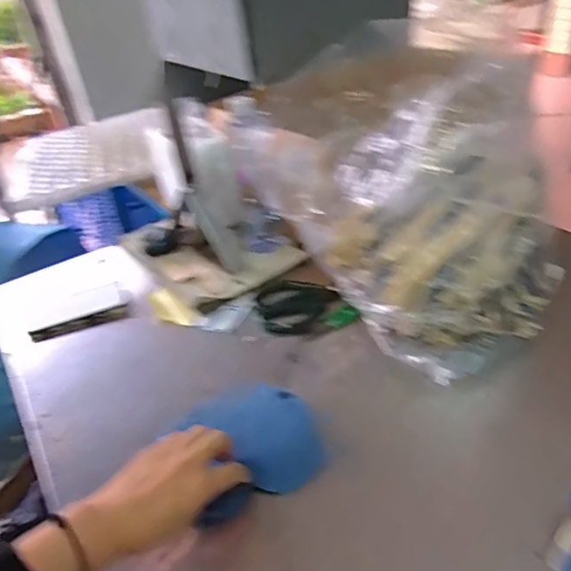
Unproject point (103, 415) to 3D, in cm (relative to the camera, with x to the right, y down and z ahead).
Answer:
(-21.6, 15.5, 60.6)

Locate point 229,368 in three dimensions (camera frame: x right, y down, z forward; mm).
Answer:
(-73, 109, 664)

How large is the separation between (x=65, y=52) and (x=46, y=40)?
0.113 m

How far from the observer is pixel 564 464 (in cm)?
58.8

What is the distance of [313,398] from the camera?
2.164 feet

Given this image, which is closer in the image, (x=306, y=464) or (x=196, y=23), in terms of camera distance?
(x=306, y=464)

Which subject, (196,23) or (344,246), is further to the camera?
(196,23)

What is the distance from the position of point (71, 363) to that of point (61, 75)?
2029 millimetres

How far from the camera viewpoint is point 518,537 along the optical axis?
576mm

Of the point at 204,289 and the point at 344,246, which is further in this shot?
the point at 204,289

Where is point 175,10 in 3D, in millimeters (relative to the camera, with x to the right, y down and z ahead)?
(-281, -701, 1341)

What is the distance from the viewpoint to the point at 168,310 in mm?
742

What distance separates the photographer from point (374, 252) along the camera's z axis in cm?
60.8

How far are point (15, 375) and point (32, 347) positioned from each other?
0.065 m

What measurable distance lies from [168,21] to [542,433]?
4.376ft

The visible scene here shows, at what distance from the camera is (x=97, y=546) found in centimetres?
37.9

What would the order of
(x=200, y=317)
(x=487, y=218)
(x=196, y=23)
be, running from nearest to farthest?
(x=487, y=218)
(x=200, y=317)
(x=196, y=23)

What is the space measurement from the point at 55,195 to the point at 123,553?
0.943 metres

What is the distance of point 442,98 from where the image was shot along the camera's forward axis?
21.07 inches

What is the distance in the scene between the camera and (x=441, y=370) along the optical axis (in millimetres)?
573

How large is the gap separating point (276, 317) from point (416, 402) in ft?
0.736

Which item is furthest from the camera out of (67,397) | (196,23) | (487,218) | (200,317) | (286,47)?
(196,23)

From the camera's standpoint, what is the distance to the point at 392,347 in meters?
0.634
